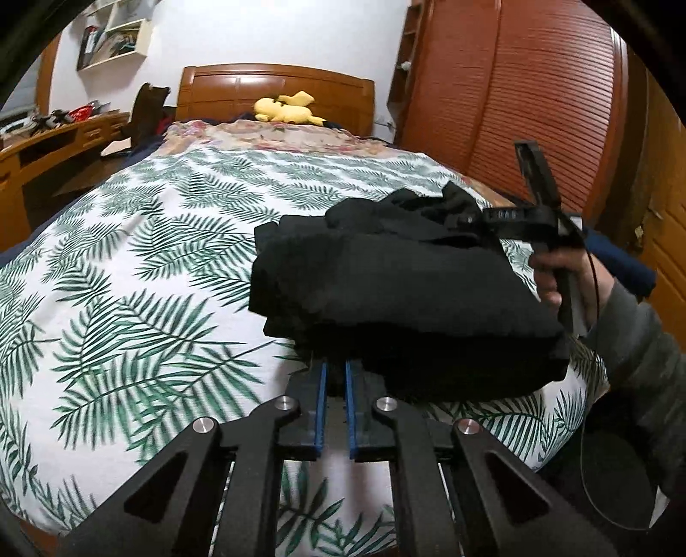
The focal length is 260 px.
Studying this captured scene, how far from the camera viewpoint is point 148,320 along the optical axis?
0.577 feet

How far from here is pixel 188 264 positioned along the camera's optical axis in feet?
0.848

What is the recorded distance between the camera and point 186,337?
0.171 meters

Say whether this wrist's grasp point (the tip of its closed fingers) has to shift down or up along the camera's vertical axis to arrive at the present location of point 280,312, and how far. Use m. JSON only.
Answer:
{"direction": "up", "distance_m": 0.024}

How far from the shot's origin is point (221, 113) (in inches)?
50.41

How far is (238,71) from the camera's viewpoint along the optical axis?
1.178 metres

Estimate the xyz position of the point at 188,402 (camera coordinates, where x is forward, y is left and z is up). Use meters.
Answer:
(0.126, 0.086, -0.066)

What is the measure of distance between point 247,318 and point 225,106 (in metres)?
1.703

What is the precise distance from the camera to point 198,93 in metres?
1.163

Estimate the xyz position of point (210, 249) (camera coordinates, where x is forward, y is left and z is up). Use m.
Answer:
(0.286, 0.149, 0.047)

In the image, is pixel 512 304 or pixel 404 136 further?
pixel 404 136

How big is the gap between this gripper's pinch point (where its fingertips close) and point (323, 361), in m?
0.026

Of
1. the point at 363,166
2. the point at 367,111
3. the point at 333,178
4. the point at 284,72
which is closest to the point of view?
the point at 333,178

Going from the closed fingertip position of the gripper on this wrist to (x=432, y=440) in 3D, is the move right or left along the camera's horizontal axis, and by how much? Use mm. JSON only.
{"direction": "right", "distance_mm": 28}

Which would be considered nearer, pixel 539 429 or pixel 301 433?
pixel 301 433

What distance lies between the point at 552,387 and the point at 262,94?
1880mm

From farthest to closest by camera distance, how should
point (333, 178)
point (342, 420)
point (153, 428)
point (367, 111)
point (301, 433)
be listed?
point (367, 111), point (333, 178), point (342, 420), point (153, 428), point (301, 433)

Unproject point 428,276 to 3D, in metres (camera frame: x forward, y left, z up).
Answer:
(0.119, -0.043, 0.006)

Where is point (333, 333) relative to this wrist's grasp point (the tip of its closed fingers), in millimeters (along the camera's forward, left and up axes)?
(-22, 1, 16)

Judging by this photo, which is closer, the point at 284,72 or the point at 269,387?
the point at 269,387

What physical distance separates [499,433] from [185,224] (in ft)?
1.403

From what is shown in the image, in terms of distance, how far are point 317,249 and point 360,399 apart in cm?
7.3

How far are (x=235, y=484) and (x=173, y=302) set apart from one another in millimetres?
202

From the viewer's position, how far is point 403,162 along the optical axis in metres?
0.919

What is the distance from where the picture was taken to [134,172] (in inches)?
21.63

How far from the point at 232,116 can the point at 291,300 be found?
5.687ft

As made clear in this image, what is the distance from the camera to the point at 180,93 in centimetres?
111.6
